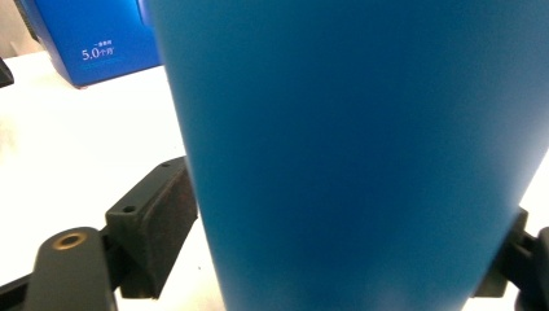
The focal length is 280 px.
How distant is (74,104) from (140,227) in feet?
0.918

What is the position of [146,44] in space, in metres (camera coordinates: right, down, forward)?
(-0.151, -0.134, 0.335)

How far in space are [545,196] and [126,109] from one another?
0.315 metres

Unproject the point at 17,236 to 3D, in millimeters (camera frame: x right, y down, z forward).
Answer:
(-136, 43, 148)

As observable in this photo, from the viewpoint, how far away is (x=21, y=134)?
0.237 meters

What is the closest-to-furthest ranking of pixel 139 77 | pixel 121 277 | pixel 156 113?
pixel 121 277
pixel 156 113
pixel 139 77

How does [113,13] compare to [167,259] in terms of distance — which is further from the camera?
[113,13]

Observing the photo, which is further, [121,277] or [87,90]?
[87,90]

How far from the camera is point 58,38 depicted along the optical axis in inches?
11.08

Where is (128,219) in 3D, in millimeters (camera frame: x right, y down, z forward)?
(-34, 15, 65)

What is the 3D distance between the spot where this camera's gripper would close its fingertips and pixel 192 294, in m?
0.067

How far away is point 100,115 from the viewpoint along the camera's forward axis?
0.255 m

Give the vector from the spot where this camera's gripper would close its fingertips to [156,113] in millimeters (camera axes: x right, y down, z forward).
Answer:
(-115, -47, 142)

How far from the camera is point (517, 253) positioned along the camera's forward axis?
6.8 centimetres

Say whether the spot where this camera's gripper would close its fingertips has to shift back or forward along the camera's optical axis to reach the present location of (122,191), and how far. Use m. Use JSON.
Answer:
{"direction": "forward", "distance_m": 0.060}

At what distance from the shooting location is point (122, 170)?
18.9 cm

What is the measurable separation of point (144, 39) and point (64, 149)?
17.6 cm

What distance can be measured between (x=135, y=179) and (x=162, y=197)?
0.122m

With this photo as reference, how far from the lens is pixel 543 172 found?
16.8 cm

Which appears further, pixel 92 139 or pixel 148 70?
pixel 148 70

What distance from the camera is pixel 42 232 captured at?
15.0 cm

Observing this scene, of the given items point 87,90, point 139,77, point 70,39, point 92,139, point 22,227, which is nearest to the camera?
point 22,227

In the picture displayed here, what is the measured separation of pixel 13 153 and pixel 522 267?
29.9 cm

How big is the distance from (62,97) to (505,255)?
37.0 centimetres

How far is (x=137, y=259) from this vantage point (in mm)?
68

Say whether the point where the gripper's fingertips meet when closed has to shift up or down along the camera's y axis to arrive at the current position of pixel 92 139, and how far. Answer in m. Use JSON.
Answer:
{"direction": "up", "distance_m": 0.022}

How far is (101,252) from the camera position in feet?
0.193
